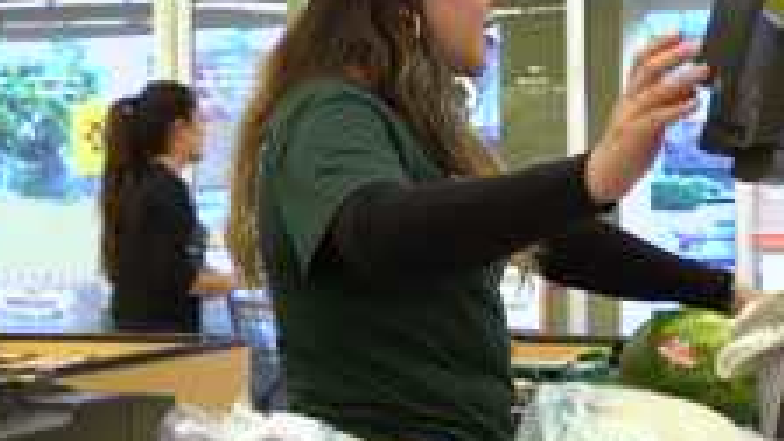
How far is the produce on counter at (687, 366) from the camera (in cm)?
147.4
